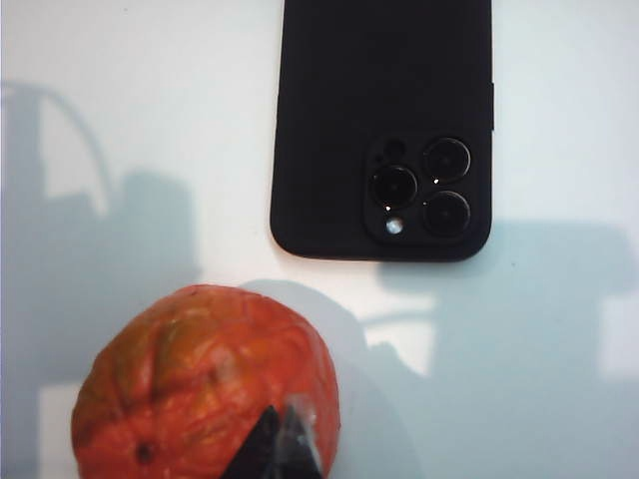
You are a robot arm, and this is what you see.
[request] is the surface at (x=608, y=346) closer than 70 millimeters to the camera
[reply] No.
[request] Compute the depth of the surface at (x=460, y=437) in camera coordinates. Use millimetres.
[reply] 153 millimeters.
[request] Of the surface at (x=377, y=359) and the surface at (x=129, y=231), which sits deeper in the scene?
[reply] The surface at (x=129, y=231).
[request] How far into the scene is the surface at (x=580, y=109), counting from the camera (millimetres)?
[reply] 160 millimeters.
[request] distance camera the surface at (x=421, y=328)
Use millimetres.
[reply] 161 millimeters.
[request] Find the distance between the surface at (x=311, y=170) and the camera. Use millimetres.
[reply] 170 millimeters.
